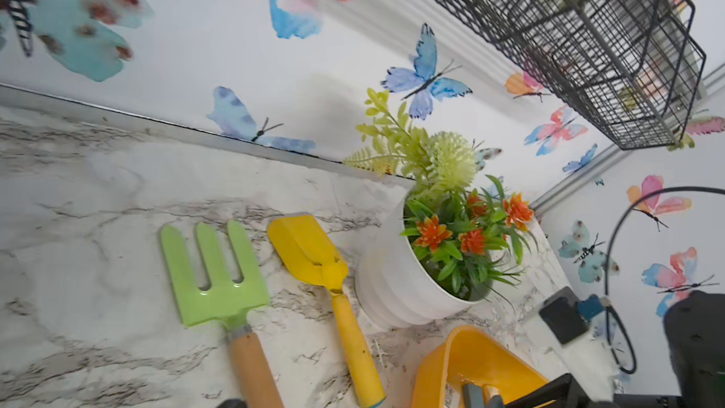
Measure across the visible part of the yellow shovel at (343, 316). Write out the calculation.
Physical span ≈ 19.4 cm
Opposite edges: (289, 216), (384, 393)
Span in pixels = sqrt((384 - 289)^2 + (393 - 216)^2) = 201 px
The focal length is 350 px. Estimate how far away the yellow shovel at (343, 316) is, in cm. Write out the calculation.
Depth = focal length * physical span / span in pixels = 350 * 19.4 / 201 = 33.8 cm
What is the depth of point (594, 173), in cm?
85.6
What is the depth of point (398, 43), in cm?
40.7
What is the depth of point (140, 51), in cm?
31.7
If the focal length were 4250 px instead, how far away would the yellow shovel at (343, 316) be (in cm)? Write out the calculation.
Depth = focal length * physical span / span in pixels = 4250 * 19.4 / 201 = 410.2 cm
